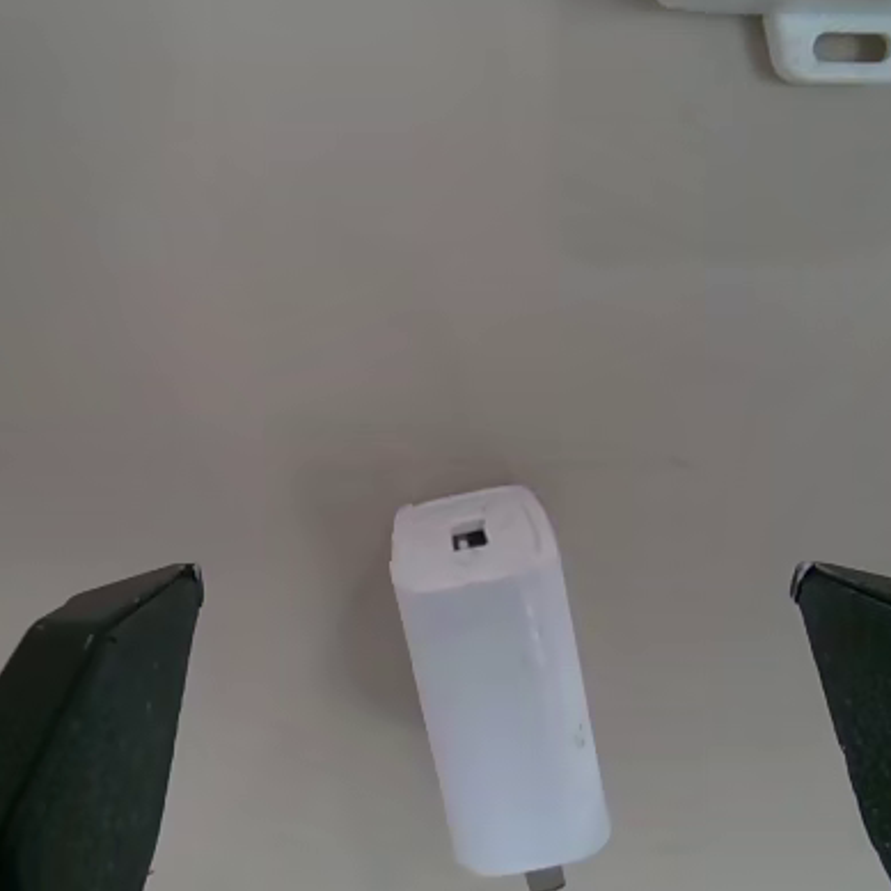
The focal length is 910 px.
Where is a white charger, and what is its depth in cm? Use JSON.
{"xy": [475, 557], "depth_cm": 12.5}
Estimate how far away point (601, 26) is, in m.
0.119
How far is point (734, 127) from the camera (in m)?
0.124
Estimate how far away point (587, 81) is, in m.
0.121
